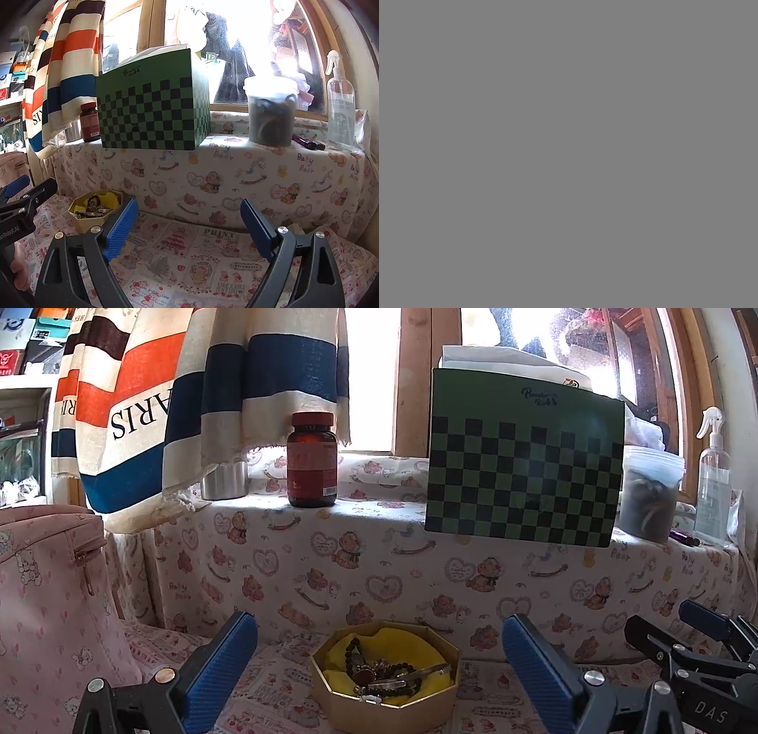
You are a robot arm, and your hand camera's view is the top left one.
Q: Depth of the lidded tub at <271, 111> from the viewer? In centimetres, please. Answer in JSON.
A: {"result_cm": 17.8}
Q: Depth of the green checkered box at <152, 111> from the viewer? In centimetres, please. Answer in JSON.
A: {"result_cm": 18.1}
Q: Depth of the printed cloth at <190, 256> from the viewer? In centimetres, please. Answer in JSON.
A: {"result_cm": 17.7}
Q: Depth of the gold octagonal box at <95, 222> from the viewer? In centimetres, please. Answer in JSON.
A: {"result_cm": 18.4}
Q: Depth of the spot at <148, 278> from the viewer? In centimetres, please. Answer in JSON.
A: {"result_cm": 13.5}
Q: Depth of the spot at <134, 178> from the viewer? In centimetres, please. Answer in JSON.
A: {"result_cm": 26.3}
